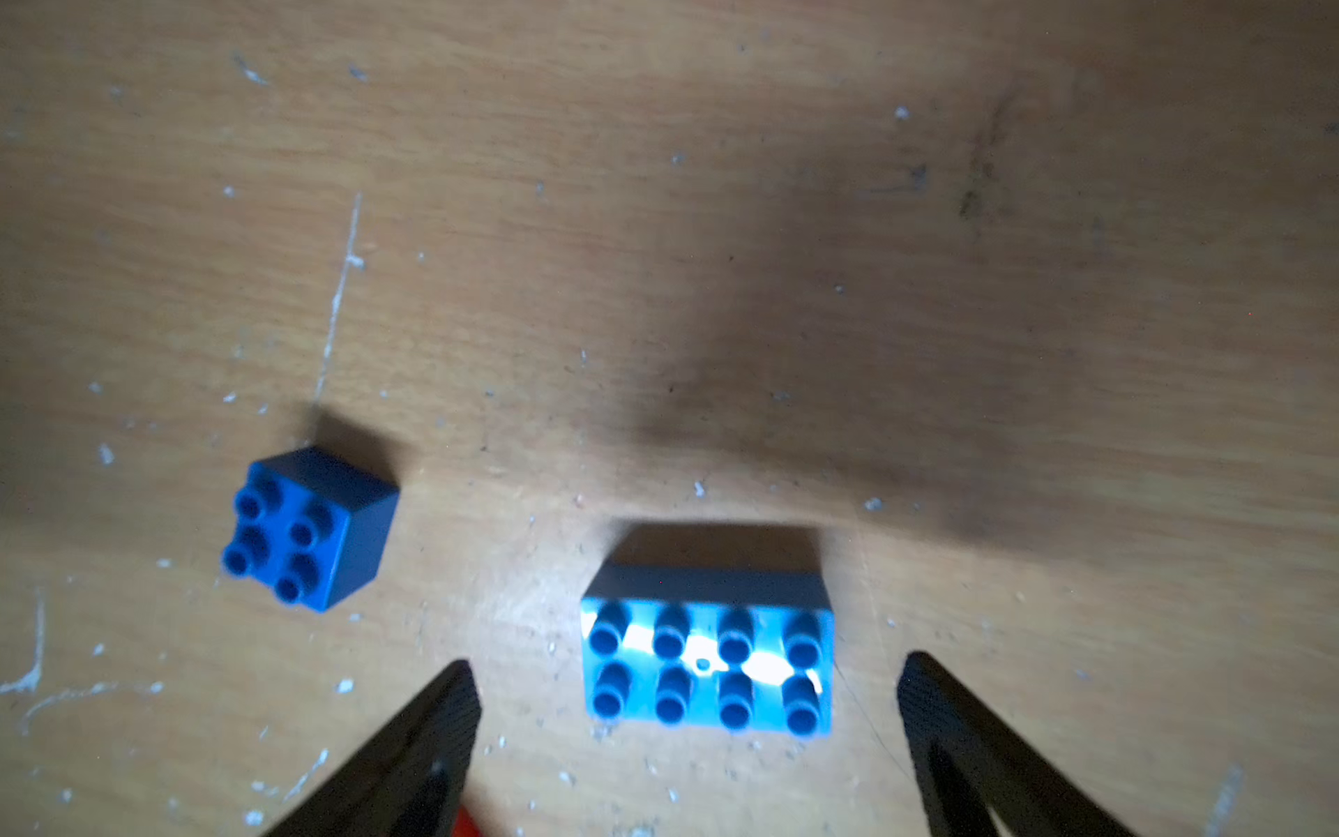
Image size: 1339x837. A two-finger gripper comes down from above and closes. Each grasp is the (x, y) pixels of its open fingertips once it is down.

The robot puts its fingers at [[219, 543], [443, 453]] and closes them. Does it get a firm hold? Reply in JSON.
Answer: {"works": true}

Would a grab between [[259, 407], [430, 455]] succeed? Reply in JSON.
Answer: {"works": false, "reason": "slips"}

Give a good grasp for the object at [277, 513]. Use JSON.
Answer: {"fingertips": [[264, 456], [389, 587]]}

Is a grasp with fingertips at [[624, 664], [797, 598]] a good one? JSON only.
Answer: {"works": false, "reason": "too_narrow"}

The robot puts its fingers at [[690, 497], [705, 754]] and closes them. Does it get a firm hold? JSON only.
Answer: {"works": true}

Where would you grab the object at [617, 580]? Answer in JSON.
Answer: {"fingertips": [[681, 760], [727, 491]]}

